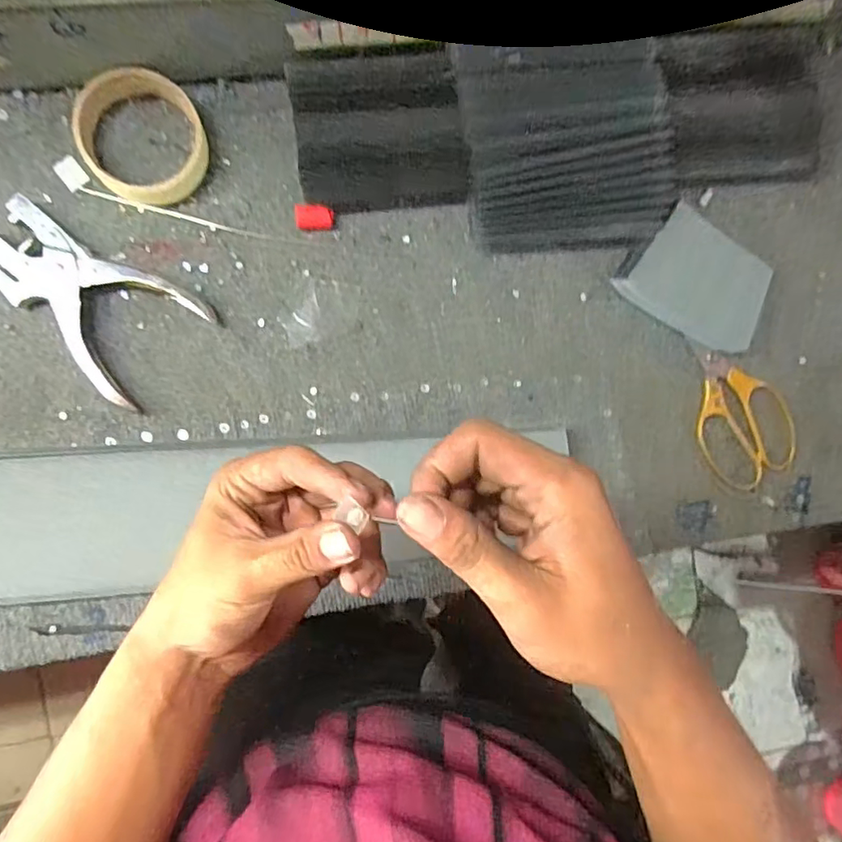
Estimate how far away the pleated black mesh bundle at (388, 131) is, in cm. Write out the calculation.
Endpoints: (294, 131), (463, 131)
Physical size ~ 12.6 cm
Size in pixels = 463 - 294 = 169 px
Focal length ~ 570 px
Distance from the camera = focal length * physical size / size in pixels = 570 * 12.6 / 169 = 42.5 cm
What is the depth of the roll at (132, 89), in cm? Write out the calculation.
Endpoints: (140, 67), (140, 205)
Physical size ~ 10.0 cm
Size in pixels = 205 - 67 = 138 px
Distance from the camera = focal length * physical size / size in pixels = 570 * 10.0 / 138 = 41.3 cm
